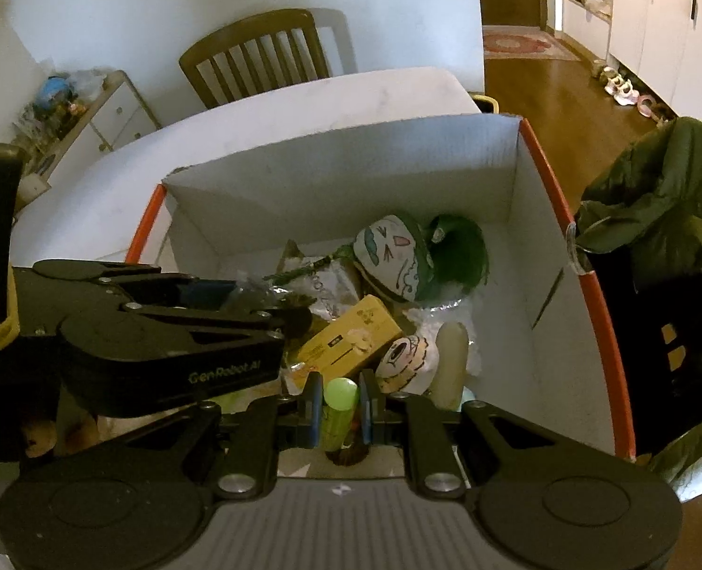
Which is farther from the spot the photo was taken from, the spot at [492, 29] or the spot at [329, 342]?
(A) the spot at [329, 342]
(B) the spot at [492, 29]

B

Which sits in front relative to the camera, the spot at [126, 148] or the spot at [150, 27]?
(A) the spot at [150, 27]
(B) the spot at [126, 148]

B

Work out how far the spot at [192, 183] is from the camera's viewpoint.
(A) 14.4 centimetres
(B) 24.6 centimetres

B

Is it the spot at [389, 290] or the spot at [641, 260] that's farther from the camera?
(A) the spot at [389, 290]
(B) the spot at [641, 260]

B

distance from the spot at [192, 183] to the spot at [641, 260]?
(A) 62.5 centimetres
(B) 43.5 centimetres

A

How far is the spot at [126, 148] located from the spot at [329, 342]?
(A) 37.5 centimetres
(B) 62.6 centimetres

B

